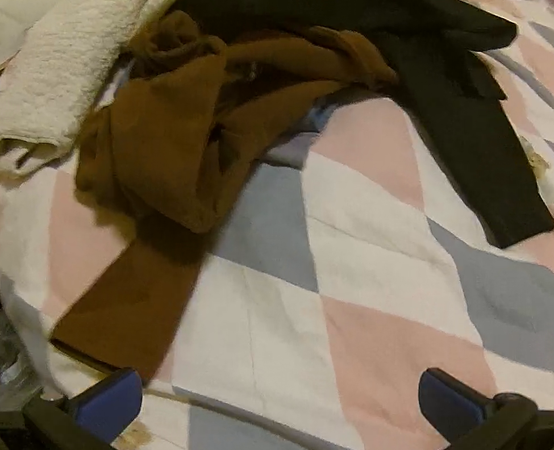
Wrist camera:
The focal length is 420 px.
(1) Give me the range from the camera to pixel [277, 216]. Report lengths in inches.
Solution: 14.7in
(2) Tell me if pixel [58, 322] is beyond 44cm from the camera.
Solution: nope
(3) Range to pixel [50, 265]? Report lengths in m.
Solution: 0.350m
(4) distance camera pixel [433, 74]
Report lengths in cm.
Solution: 46.0cm
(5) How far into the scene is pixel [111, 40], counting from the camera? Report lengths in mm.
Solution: 409mm
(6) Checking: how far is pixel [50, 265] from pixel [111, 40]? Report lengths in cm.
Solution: 24.8cm
